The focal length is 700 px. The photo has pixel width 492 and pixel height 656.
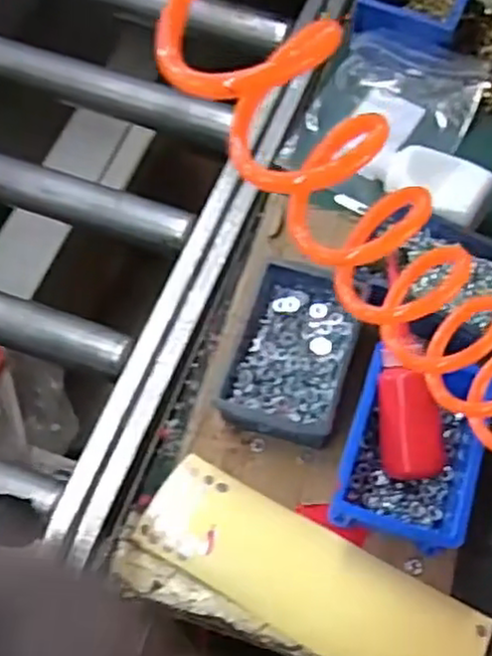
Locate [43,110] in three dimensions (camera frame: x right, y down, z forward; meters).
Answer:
(-0.407, -0.433, 1.494)

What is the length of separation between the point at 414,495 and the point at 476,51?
507mm

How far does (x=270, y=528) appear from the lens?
524mm

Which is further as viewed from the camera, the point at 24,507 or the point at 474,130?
the point at 474,130

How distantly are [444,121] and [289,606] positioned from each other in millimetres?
503

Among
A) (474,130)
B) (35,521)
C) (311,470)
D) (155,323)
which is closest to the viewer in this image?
(35,521)

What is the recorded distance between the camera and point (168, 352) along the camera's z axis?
0.630 meters

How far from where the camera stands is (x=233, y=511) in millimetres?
531

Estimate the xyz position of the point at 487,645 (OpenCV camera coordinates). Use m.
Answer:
(0.176, 0.232, 0.482)

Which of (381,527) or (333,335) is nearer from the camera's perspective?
(381,527)

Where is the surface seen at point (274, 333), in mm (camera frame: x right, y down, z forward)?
(24, 5, 589)

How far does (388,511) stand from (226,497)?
0.416 feet

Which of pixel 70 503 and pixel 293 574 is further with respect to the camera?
pixel 70 503

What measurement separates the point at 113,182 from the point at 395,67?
462 millimetres

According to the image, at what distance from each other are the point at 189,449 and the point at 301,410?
9.8 centimetres

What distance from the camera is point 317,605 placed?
50.2 cm

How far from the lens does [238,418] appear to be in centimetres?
54.2

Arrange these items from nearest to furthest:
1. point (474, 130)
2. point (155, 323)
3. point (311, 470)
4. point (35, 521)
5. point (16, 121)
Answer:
1. point (35, 521)
2. point (311, 470)
3. point (155, 323)
4. point (474, 130)
5. point (16, 121)

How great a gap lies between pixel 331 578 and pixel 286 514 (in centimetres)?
5.9

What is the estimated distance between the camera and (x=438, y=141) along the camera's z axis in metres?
0.726

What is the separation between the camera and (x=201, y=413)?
579 millimetres

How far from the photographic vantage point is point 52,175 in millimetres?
754

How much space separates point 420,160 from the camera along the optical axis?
0.649 metres
